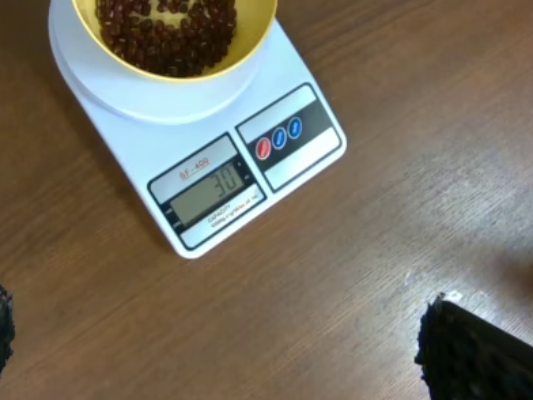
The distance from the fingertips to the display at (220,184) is 21.6 centimetres.
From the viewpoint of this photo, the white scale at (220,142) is 30.8 centimetres away.
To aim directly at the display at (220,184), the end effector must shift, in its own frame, down.
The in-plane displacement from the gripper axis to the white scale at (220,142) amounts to 0.2 centimetres to the left and 4.9 centimetres down.
